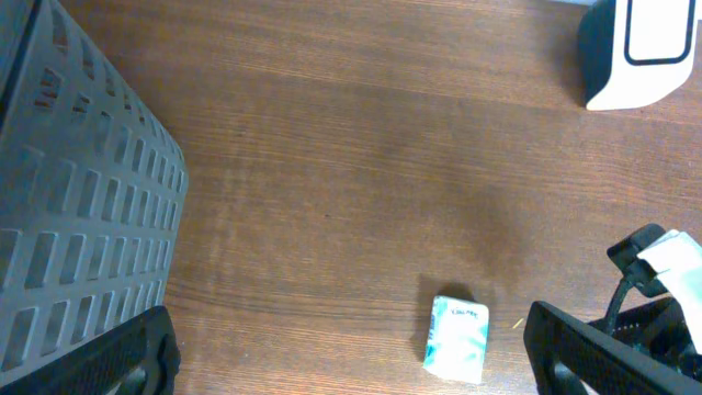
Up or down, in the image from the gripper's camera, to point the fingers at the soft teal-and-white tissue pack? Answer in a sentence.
Go down.
